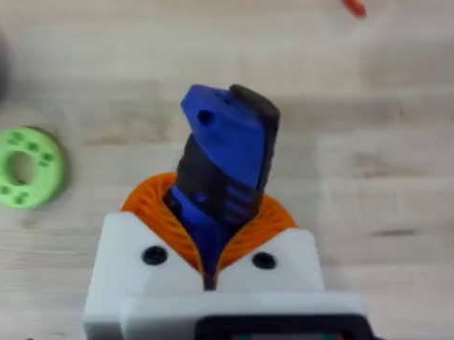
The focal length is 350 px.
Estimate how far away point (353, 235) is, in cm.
37.4
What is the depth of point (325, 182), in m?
0.374
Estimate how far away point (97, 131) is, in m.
0.386
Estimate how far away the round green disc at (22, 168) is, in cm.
37.6
